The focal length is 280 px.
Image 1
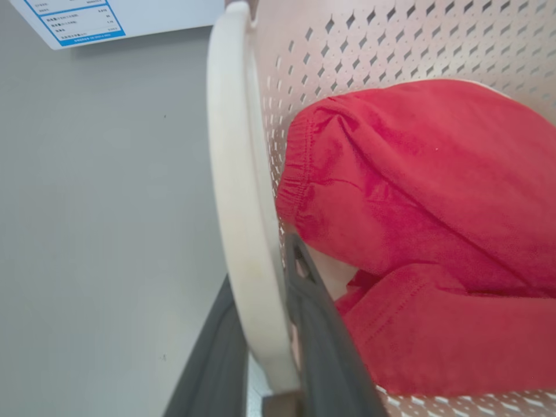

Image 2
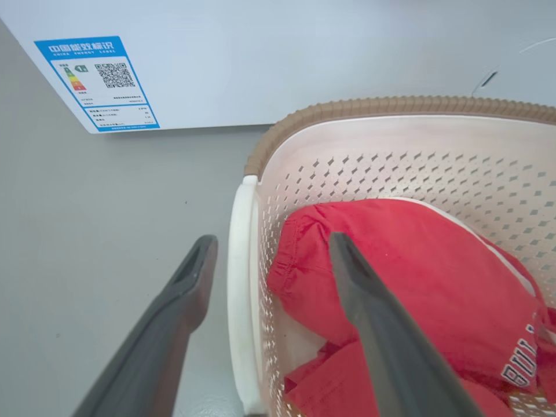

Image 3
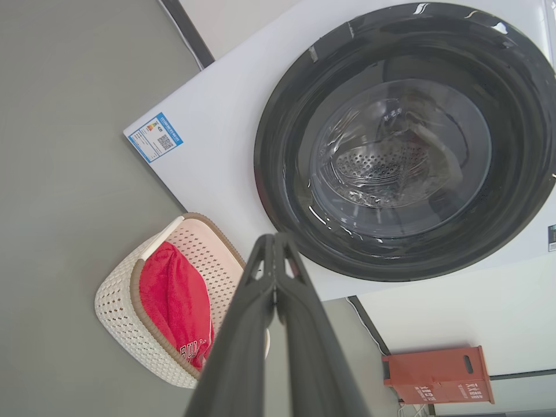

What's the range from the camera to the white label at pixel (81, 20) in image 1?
It's about 29 cm away.

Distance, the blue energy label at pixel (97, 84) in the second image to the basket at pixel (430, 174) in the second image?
I'd say 33 cm.

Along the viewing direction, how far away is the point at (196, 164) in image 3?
Somewhere near 62 cm.

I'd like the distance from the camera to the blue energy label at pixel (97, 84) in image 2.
Its depth is about 28 cm.

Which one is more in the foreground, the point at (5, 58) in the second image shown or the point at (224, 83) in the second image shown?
the point at (224, 83) in the second image shown

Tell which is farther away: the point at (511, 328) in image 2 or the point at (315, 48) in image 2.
The point at (315, 48) in image 2.

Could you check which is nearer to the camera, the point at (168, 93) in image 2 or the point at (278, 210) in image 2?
The closer one is the point at (278, 210) in image 2.

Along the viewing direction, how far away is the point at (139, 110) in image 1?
Depth: 33 cm.

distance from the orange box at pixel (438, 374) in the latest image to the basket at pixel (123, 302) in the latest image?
Close to 201 cm.

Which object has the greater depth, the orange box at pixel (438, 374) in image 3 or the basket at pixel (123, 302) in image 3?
The orange box, I'd say.

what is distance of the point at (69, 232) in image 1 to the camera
Estimated at 29 cm.

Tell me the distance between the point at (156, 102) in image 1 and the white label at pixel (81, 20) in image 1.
10 cm

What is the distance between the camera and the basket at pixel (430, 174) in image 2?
Roughly 26 cm from the viewpoint.

